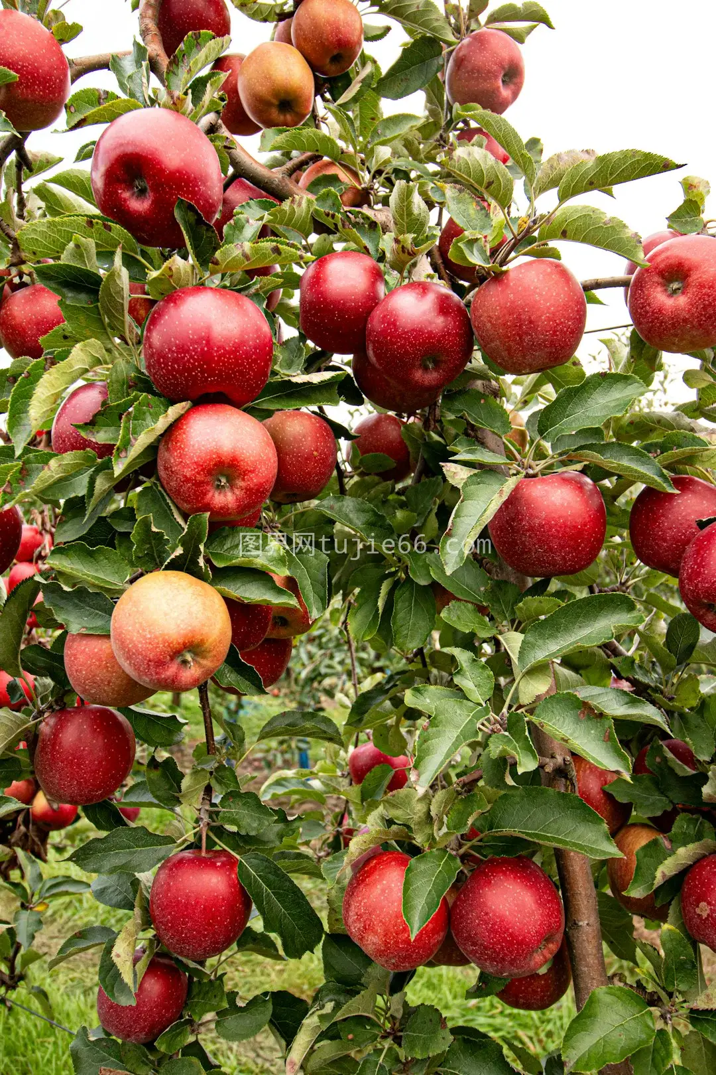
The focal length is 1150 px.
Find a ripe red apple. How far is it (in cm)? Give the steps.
Pixel: (154, 173)
Opposite edges: (126, 113), (183, 244)
Apparent span = √((183 - 126)² + (244 - 113)²) = 143 px
True span ≈ 8.0 cm
Depth = focal length × true span / apparent span = 1150 × 8.0 / 143 = 64.3 cm
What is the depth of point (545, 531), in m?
0.678
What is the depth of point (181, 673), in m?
0.611
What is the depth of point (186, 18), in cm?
84.8
